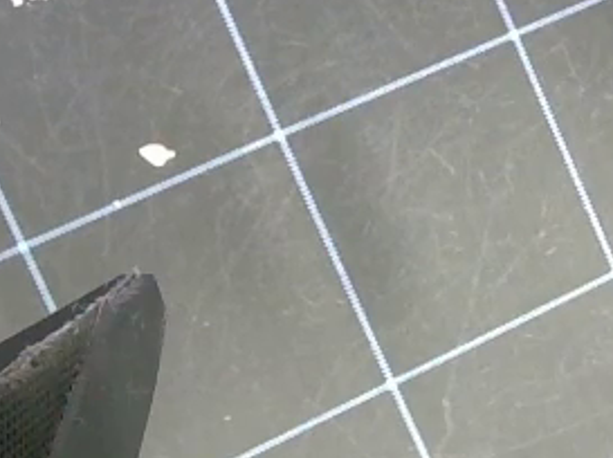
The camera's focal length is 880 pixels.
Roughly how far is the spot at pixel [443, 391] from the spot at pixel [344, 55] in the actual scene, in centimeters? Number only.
14.1

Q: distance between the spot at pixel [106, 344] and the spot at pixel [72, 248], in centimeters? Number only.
22.6

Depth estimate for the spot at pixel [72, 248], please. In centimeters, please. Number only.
34.9

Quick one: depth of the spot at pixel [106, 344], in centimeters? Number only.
13.0

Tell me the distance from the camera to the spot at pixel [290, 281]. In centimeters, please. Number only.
35.3

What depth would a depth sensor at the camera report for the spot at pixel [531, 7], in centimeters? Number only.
35.3

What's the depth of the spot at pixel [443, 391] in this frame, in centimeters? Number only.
35.7

